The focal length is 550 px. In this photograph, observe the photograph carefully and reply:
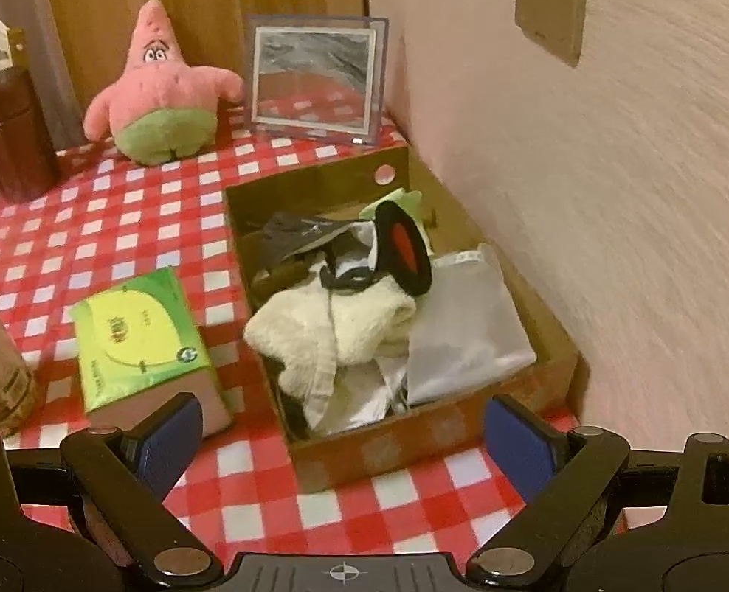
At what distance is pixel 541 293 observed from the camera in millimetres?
448

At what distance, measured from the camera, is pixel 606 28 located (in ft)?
0.895

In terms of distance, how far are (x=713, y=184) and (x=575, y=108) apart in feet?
0.436

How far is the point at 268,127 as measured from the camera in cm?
78.1

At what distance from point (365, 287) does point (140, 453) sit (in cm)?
34.4

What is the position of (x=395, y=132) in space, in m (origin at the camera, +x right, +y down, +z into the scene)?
(0.046, -0.237, 0.775)

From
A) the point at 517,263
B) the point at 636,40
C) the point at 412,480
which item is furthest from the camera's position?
the point at 517,263

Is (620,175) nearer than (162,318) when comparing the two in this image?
Yes

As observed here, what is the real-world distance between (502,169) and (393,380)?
213mm

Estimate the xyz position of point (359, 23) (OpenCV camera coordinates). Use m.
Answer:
(-0.004, -0.358, 0.664)

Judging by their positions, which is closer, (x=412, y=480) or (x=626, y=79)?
(x=626, y=79)

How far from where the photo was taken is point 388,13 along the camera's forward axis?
717 millimetres

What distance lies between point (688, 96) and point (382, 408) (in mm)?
290

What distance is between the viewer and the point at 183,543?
0.219 ft

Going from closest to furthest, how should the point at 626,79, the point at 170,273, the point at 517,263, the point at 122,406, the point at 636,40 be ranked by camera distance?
the point at 636,40
the point at 626,79
the point at 122,406
the point at 170,273
the point at 517,263

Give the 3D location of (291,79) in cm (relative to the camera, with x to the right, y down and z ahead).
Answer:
(-10.3, -30.6, 73.4)

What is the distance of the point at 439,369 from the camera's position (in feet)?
1.278

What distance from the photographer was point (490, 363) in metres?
0.363

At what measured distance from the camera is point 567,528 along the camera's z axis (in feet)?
0.233

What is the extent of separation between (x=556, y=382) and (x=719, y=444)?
0.305 metres

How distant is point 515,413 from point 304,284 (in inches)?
14.39

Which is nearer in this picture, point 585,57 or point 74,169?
point 585,57

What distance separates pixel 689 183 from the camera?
0.241 m
